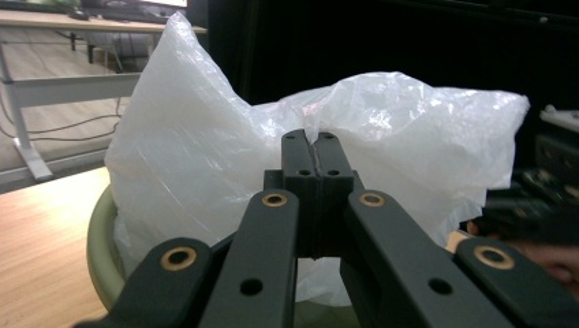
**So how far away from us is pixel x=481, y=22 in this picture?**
Depth: 945 millimeters.

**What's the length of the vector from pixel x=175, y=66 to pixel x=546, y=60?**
About 1118 millimeters.

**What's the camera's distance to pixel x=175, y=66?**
I'd say 147 millimeters.

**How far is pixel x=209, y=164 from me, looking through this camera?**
That's 148 millimeters.

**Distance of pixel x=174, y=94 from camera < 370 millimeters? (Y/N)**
Y

